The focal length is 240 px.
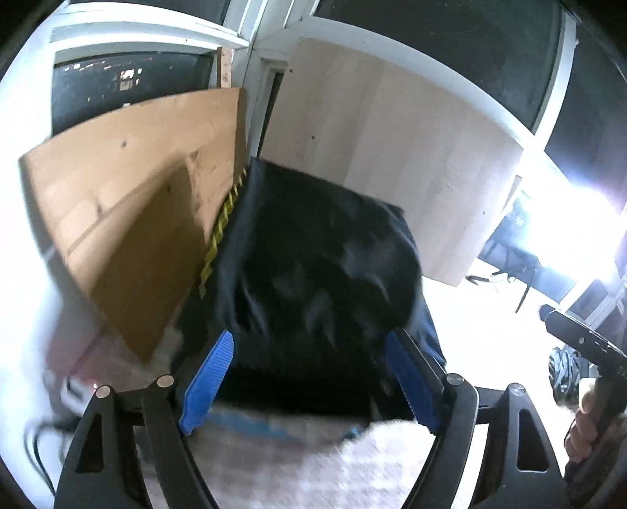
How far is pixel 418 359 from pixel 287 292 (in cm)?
12.0

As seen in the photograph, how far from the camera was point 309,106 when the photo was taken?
1.183 ft

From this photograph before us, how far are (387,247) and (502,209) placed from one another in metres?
0.429

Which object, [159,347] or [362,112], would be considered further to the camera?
[362,112]

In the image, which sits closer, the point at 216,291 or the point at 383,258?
the point at 216,291

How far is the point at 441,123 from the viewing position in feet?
1.133

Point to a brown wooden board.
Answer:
[133,219]

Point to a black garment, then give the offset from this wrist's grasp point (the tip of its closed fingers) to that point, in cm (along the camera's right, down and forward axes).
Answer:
(313,255), offset (0.2, -4.2, 7.3)

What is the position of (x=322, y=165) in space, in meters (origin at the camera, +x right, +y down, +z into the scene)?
(0.020, -0.182, 0.422)

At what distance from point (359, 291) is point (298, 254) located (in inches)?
2.31

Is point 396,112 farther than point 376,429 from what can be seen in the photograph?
Yes

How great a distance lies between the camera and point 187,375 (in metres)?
0.068

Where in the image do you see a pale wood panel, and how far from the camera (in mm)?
(391, 164), 406 mm

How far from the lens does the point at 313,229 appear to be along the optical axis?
217mm

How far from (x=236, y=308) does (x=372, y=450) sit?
0.826 ft

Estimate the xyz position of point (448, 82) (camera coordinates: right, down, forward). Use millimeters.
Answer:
(257, -341, 301)

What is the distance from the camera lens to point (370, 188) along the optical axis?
1.433 feet

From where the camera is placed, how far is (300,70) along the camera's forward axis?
12.64 inches

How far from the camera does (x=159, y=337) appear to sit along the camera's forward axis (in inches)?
10.30

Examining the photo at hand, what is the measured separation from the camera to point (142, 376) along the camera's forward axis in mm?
218
